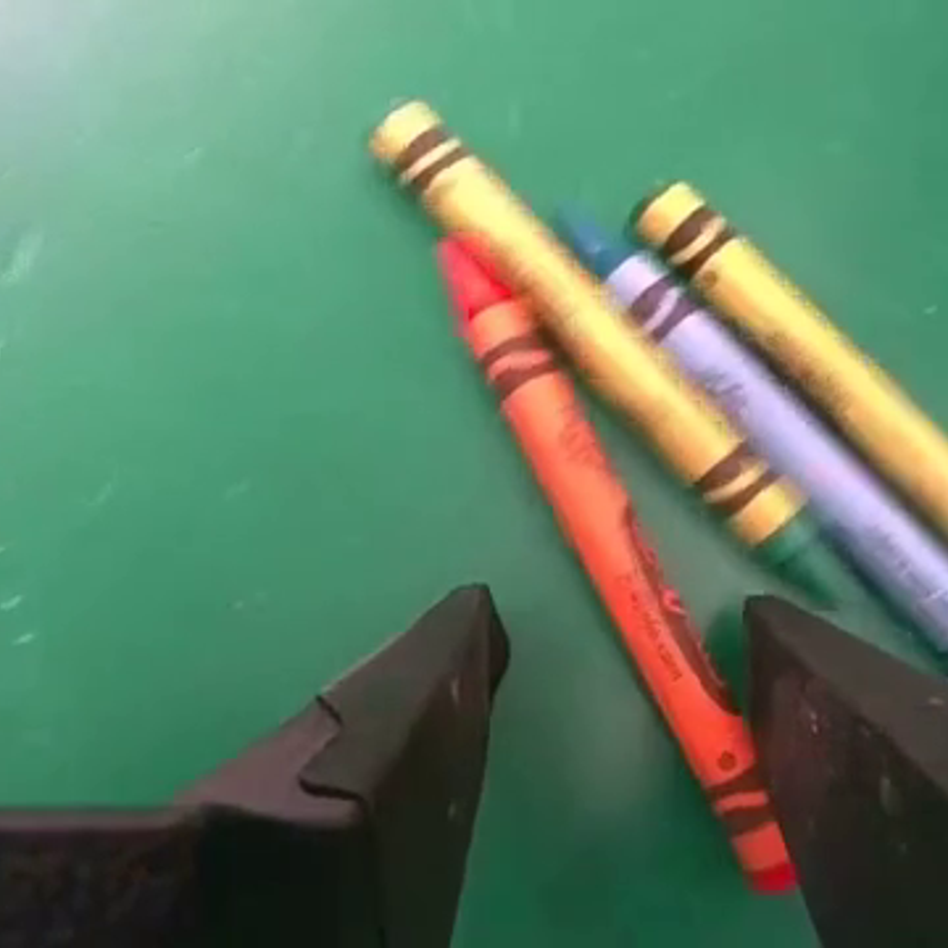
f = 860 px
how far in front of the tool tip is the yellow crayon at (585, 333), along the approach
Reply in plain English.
1.3cm ahead.
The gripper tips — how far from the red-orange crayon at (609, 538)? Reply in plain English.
I estimate 1.3cm.
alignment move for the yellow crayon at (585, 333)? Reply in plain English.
Move the gripper 0.4cm left and 3.6cm up.
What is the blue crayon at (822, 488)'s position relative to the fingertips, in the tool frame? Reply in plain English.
2.5cm right, 1.8cm up and 0.4cm forward, relative to the hand.
